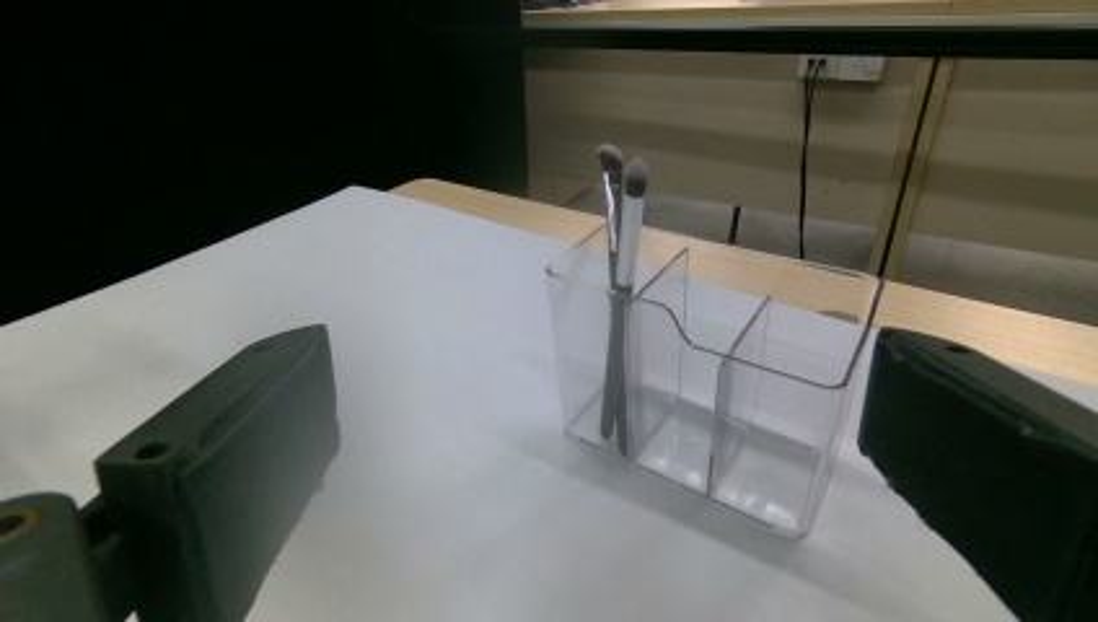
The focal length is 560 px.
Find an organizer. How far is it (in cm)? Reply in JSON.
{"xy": [736, 403], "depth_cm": 22.3}
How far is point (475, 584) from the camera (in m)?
0.235
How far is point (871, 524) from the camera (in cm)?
24.0
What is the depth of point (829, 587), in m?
0.220
